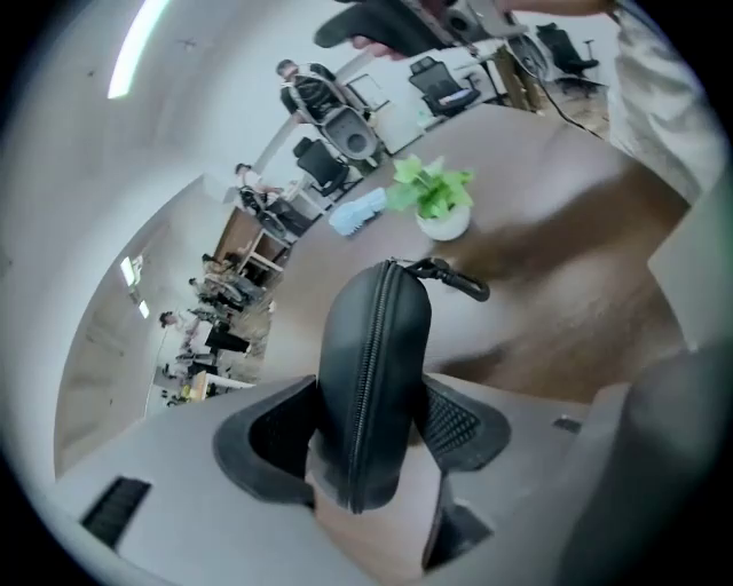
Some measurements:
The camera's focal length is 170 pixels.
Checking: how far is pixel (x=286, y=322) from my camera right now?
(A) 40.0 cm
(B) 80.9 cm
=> (A)
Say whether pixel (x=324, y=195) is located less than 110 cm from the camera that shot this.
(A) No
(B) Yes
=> (A)
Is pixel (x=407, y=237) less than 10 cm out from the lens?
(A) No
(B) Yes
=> (A)
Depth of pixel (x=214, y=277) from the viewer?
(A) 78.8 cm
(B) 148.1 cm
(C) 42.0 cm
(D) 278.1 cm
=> (D)
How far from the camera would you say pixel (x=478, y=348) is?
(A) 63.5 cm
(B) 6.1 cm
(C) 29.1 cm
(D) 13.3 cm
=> (D)
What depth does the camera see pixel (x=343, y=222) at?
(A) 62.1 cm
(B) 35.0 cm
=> (B)
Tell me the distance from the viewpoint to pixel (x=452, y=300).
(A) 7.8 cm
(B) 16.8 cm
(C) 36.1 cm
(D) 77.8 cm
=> (B)
